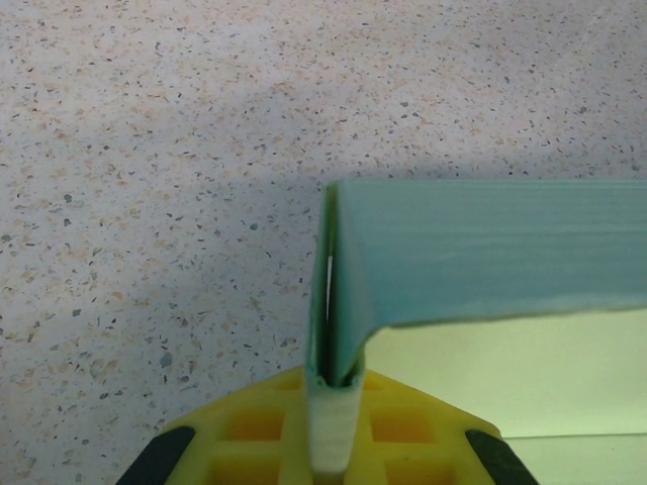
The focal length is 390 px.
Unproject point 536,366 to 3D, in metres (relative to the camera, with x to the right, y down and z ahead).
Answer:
(0.067, 0.039, 0.122)

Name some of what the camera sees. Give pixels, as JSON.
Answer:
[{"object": "paper box", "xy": [485, 253]}]

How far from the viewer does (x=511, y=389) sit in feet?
0.42

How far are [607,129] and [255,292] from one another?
21.8 cm

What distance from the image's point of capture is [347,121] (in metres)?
0.20

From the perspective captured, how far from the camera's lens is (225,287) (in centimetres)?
15.6

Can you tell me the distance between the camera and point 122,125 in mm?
187

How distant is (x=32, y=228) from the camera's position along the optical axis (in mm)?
158

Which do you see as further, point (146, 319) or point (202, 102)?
point (202, 102)

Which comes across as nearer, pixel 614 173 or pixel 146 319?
pixel 146 319

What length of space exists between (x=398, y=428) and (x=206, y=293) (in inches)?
4.07

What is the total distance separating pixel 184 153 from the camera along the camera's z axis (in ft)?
0.60

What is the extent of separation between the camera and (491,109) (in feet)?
0.72

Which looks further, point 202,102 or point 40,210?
point 202,102

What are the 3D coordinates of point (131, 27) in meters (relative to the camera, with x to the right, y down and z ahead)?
(-0.108, -0.121, 0.219)

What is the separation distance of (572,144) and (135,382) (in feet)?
0.79

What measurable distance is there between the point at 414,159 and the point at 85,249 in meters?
0.15

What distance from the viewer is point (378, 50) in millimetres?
234
